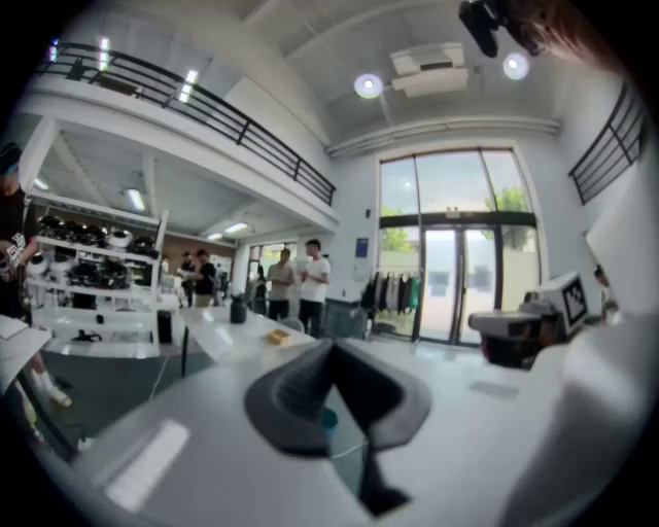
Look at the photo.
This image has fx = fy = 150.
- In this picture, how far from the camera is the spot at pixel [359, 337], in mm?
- Approximately 2731 millimeters.
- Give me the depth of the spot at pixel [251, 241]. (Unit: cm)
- It's roughly 583 centimeters from the lens.
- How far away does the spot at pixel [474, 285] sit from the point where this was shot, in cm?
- The spot at pixel [474, 285] sits about 238 centimeters away.
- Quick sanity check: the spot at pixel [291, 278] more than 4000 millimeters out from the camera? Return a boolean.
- False
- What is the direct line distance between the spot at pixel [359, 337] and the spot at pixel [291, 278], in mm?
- I'd say 1657 millimeters.
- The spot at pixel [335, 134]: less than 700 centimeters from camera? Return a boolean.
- True
